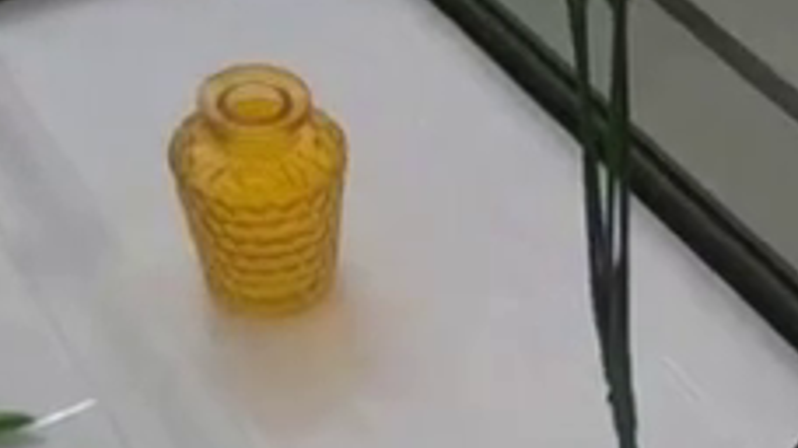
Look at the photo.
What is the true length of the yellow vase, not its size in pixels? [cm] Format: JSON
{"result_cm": 10.9}

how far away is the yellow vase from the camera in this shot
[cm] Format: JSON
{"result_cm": 45.9}

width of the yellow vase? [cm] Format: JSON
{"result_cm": 6.7}

